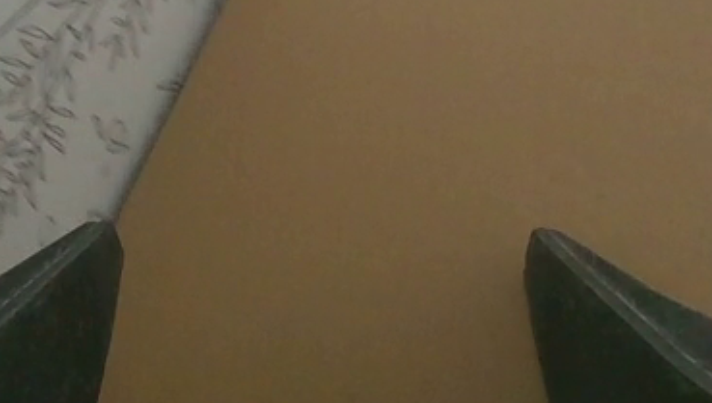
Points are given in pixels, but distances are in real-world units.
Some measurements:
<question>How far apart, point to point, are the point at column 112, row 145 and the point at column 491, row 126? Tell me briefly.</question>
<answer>My estimate is 0.097 m.</answer>
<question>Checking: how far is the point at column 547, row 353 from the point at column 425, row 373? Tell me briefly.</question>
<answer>roughly 0.024 m</answer>
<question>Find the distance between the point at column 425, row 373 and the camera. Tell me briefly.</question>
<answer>Maybe 0.150 m.</answer>
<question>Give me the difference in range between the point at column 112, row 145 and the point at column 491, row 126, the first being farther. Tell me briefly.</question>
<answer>0.041 m, approximately.</answer>
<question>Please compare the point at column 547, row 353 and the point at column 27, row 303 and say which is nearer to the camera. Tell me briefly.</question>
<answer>The point at column 27, row 303 is closer.</answer>
